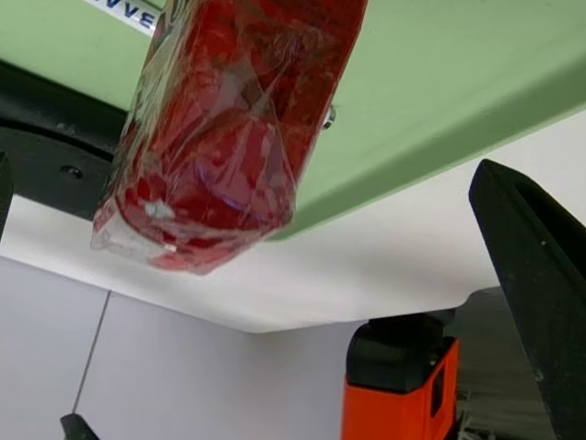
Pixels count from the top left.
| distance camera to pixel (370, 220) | 34 cm |
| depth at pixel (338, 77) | 11 cm |
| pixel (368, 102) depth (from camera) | 22 cm |
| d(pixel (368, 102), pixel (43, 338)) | 61 cm |
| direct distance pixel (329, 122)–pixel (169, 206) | 15 cm |
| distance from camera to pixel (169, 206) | 10 cm |
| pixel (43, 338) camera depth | 70 cm |
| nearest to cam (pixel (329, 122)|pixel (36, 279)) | Pixel (329, 122) |
